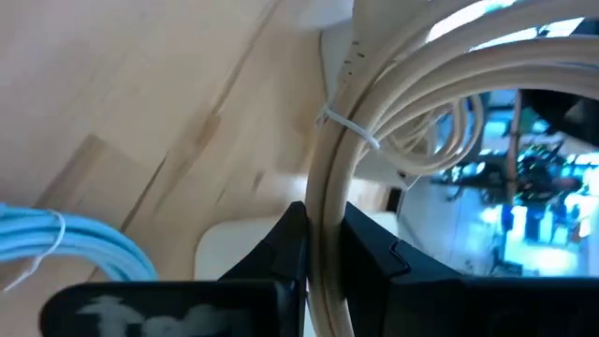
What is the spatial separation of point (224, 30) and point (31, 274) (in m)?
0.188

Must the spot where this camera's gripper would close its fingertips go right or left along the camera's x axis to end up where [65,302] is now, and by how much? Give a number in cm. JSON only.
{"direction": "left", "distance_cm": 3.8}

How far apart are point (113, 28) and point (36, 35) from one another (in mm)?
36

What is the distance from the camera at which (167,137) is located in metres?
0.197

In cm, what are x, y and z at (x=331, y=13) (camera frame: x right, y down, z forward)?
(3.7, -16.8, 33.2)

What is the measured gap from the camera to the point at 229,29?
0.229 metres

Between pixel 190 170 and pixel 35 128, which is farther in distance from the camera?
pixel 190 170

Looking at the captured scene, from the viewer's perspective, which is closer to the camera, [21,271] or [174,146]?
[21,271]

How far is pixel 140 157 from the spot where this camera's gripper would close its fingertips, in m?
0.133

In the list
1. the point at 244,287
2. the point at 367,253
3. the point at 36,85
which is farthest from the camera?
the point at 36,85

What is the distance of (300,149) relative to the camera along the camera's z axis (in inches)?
12.10

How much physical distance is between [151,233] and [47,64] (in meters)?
0.107

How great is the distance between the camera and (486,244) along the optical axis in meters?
3.439

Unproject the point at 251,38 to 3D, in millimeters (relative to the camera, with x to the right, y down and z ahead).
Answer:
(-38, -104, 246)

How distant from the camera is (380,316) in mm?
68

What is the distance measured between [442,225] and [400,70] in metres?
3.762

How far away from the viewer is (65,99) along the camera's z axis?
0.154m

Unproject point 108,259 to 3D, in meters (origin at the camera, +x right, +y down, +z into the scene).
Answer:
(-0.102, 0.050, 0.163)

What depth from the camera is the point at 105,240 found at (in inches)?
6.29

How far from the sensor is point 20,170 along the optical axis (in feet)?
0.466

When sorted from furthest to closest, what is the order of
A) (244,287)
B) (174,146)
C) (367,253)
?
(174,146) → (367,253) → (244,287)

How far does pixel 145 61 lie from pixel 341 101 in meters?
0.145

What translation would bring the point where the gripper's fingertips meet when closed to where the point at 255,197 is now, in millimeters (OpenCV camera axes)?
(-47, 8, 155)

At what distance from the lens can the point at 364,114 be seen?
0.298 feet

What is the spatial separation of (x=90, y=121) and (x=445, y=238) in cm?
386.9

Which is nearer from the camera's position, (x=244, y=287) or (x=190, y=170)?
(x=244, y=287)

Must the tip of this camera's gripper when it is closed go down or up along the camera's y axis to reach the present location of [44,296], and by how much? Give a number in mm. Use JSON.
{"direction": "down", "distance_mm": 47}
